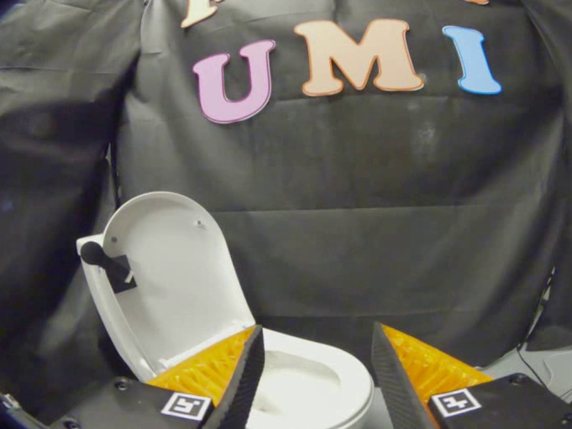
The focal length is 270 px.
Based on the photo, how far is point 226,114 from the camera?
2.676 ft

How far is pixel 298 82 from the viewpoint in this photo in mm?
721

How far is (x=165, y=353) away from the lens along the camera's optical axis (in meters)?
0.497

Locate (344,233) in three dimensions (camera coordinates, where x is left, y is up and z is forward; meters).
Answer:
(-0.171, -0.065, 0.790)

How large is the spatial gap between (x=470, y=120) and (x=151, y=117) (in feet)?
3.479

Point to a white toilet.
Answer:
(303, 394)

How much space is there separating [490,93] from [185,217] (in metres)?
0.943

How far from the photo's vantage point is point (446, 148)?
0.661m

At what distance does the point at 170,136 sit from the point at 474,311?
1.216 m

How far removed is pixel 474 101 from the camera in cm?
60.0

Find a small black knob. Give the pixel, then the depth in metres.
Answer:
(101, 261), 0.400 metres

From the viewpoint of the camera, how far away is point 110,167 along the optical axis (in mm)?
888

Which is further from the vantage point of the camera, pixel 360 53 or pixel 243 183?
pixel 243 183

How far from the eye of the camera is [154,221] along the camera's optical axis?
0.561 meters

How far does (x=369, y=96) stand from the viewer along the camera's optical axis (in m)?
0.683

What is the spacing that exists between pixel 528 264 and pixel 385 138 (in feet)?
2.168

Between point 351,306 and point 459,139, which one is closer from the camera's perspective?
point 459,139

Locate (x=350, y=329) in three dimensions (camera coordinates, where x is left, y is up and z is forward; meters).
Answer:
(-0.204, -0.435, 0.815)
